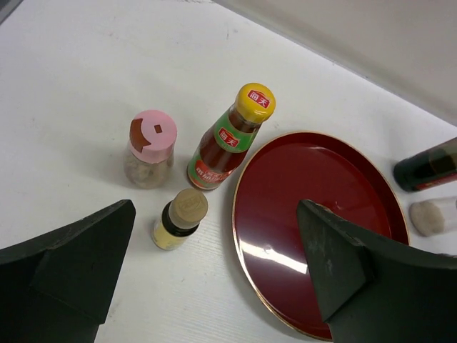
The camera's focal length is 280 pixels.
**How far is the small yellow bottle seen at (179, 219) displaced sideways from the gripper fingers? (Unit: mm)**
Maybe 31 mm to the left.

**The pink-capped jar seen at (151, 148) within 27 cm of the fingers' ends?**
Yep.

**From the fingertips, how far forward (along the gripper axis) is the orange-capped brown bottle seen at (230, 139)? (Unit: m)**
0.110 m more.

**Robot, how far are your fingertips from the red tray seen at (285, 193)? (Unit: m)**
0.293 m, roughly.

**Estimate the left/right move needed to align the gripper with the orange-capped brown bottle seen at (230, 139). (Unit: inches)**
Close to 0.4 in to the right.

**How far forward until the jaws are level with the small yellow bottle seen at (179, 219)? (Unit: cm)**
3.4 cm or so.

